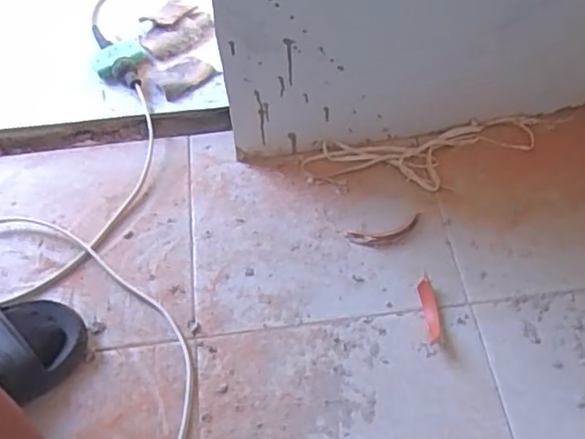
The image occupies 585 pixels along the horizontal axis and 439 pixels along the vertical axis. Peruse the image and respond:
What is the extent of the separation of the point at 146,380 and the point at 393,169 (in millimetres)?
401

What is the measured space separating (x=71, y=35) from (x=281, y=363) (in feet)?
3.984

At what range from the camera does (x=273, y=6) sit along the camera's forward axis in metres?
0.635

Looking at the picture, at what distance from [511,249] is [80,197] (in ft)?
1.803

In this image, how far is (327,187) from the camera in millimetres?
782

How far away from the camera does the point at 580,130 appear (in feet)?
2.711

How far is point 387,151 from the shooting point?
2.660 feet

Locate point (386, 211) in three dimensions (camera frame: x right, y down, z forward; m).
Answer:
(0.115, -0.009, 0.745)

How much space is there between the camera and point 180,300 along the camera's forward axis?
69.0 centimetres

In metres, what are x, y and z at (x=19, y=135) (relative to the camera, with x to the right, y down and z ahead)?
(-0.387, -0.119, 0.862)

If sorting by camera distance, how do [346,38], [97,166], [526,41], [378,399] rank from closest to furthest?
[378,399] < [346,38] < [526,41] < [97,166]

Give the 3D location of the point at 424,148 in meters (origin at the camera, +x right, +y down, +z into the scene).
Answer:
(0.175, -0.094, 0.807)

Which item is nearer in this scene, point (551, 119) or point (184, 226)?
point (184, 226)

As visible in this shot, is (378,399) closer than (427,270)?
Yes

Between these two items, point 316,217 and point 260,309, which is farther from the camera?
point 316,217

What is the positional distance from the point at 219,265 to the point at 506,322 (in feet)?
1.083

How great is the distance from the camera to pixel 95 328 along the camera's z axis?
2.217ft

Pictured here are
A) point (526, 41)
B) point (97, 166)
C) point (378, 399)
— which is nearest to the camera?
point (378, 399)

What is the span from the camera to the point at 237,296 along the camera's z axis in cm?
69.3

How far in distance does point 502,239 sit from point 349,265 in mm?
187

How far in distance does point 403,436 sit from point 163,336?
27.3 cm

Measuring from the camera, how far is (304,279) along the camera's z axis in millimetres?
704

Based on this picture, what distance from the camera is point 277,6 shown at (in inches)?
24.96
